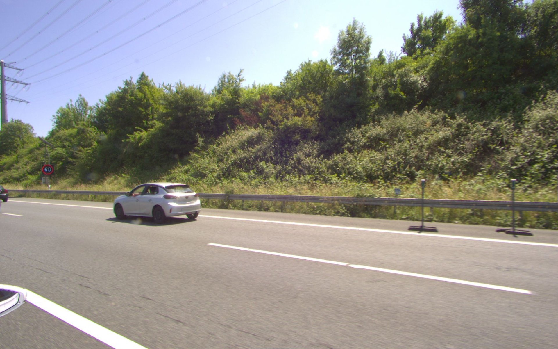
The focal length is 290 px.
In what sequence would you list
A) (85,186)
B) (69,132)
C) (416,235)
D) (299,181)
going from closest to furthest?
(416,235) < (299,181) < (85,186) < (69,132)

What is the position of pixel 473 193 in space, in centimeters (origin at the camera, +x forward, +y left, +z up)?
(1118, -761, -51)

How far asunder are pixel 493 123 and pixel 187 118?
24.4 meters

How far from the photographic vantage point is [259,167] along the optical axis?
20040 millimetres

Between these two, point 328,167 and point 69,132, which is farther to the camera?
point 69,132

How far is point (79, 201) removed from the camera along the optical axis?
21673 millimetres

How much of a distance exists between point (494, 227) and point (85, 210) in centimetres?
1835

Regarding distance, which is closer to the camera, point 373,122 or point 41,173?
point 373,122

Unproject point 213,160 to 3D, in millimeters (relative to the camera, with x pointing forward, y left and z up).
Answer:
(24085, 5554, 1531)

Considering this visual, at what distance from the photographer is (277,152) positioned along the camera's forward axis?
2122 centimetres

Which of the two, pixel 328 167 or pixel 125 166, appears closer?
pixel 328 167

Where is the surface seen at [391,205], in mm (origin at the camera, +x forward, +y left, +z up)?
(11667, -4582, -995)

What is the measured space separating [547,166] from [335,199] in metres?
8.66

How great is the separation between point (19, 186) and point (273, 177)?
3717 centimetres

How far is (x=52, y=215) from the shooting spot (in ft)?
42.0

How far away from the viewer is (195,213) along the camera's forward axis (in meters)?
10.4

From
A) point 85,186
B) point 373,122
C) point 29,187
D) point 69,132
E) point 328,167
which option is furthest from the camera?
point 69,132

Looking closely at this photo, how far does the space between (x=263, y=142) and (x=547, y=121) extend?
1656 cm

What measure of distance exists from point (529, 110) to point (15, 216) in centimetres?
2510

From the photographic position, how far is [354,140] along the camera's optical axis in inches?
729

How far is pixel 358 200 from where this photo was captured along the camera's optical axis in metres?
12.5

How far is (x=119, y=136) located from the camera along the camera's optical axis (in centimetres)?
3458

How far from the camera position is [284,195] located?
15291 millimetres
